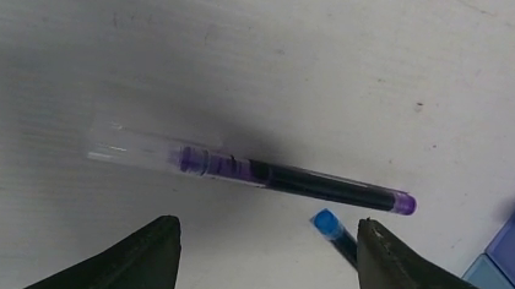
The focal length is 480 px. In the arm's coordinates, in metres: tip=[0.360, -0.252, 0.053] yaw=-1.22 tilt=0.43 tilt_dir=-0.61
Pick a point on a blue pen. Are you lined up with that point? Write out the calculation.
Blue pen: at (324, 221)
Spot straight below the gripper: (236, 167)
Gap right in the image ≈ 0.037 m
Gap up in the image ≈ -0.040 m
Image right, in the arm's axes = (cos(yaw), sin(yaw)) = (cos(-1.22), sin(-1.22)) = (0.344, -0.939)
Image up, in the arm's axes = (-sin(yaw), cos(yaw)) = (0.939, 0.344)
Move = gap right × image right + gap up × image up = 0.037 × (0.344, -0.939) + (-0.040) × (0.939, 0.344) = (-0.025, -0.049) m
New position = tip + move = (0.360, -0.252) + (-0.025, -0.049) = (0.335, -0.301) m
Length of the move = √((-0.025)² + (-0.049)²) = 0.055 m
Lined up (within 0.02 m)? 0.055 ≥ 0.02, so no
